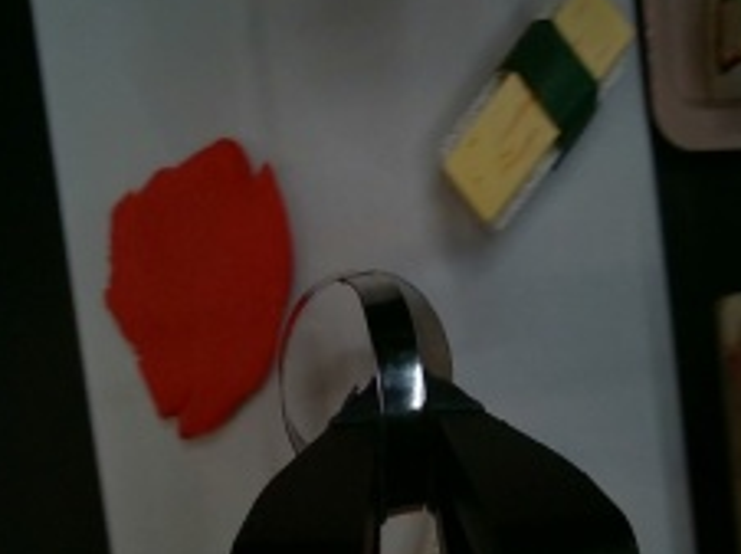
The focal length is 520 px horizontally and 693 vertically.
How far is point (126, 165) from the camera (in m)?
0.250
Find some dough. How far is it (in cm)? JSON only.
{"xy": [198, 280], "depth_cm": 23.8}
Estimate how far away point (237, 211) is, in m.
0.236
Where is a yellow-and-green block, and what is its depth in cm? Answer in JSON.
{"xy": [539, 116], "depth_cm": 20.1}
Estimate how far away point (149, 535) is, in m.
0.248
